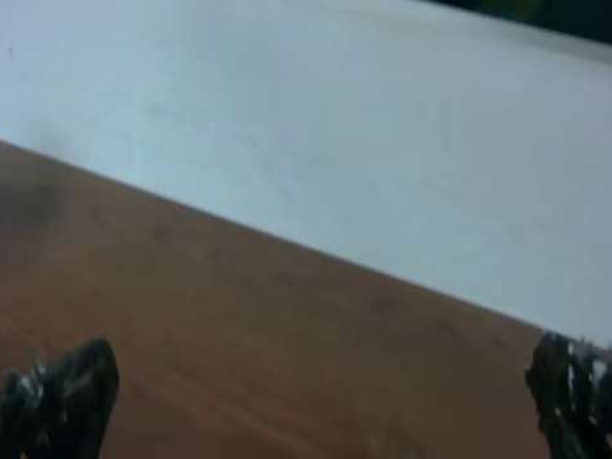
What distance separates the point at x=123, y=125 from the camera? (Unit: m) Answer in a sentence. From where the picture was taken, the point at x=123, y=125 is about 0.686 meters away.
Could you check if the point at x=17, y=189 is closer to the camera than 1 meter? yes
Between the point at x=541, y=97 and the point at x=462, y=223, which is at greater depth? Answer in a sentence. Out of the point at x=541, y=97 and the point at x=462, y=223, the one further from the camera is the point at x=462, y=223.
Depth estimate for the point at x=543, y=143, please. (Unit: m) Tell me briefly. The depth at the point at x=543, y=143 is 0.524 meters.
